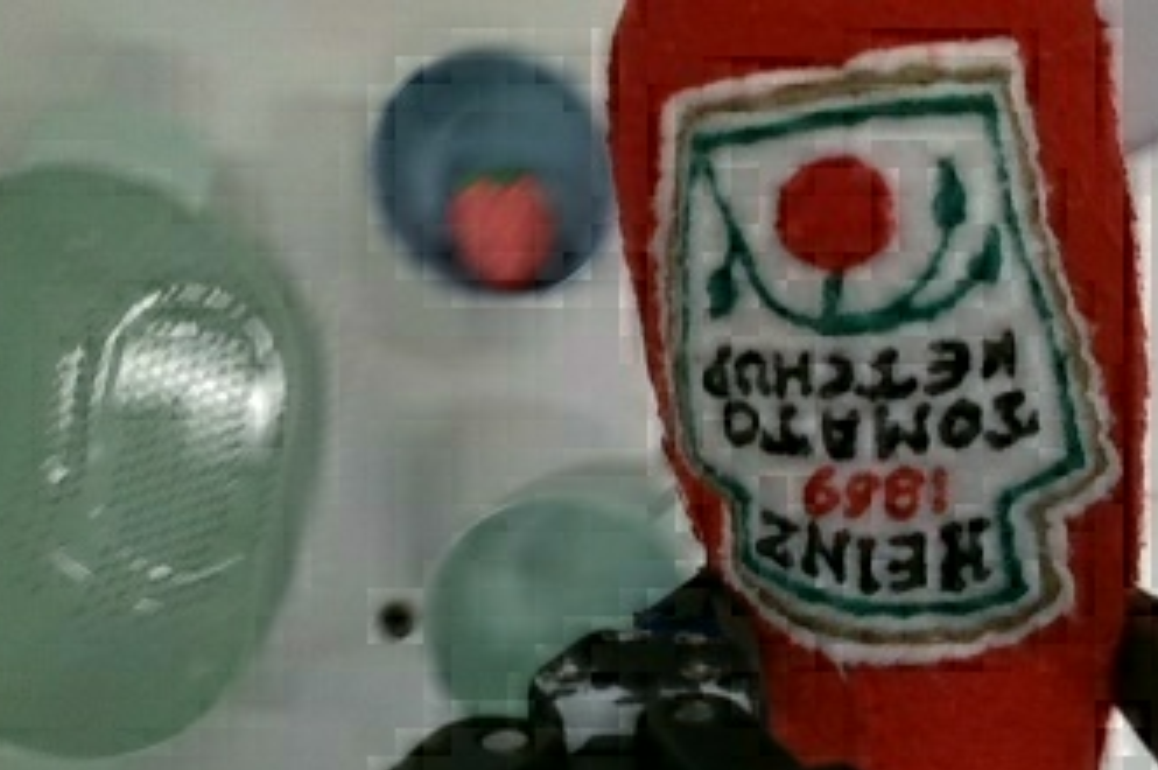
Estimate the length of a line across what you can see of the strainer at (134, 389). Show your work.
True size ≈ 25.1 cm
Edges: (134, 180), (134, 750)
Size in pixels = 750 - 180 = 570 px
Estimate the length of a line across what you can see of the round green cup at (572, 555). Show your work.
True size ≈ 12.4 cm
Edges: (435, 666), (659, 486)
Size in pixels = √((659 - 435)² + (666 - 486)²) = 287 px
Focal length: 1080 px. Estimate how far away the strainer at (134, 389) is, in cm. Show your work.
Distance from the camera = focal length · true size / size in pixels = 1080 · 25.1 / 570 = 47.6 cm
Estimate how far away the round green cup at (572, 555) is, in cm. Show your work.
Distance from the camera = focal length · true size / size in pixels = 1080 · 12.4 / 287 = 46.7 cm
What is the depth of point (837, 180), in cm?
13.0
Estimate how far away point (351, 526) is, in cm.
47.6
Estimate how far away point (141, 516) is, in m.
0.479
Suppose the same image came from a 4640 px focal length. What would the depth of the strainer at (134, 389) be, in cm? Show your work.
Distance from the camera = focal length · true size / size in pixels = 4640 · 25.1 / 570 = 204.3 cm
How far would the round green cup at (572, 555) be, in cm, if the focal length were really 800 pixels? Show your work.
Distance from the camera = focal length · true size / size in pixels = 800 · 12.4 / 287 = 34.6 cm
